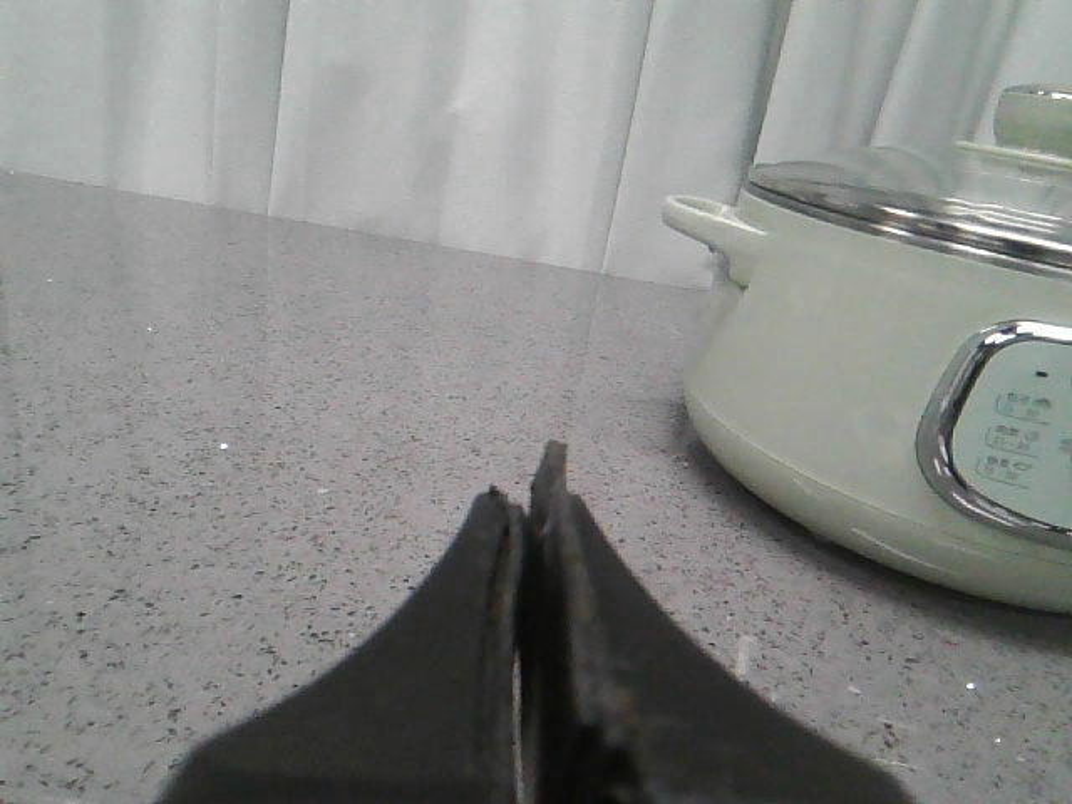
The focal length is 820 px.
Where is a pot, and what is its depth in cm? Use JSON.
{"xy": [905, 386], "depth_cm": 29.3}
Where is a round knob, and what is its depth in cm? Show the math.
Location: (1034, 118)
Endpoints: (1032, 84), (1032, 151)
Size in pixels = 151 − 84 = 67 px
Real size ≈ 2.7 cm
Distance from the camera = focal length × real size ÷ size in pixels = 820 × 2.7 ÷ 67 = 33.0 cm
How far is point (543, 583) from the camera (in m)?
0.109
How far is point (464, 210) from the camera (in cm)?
77.2
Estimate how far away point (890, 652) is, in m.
0.281
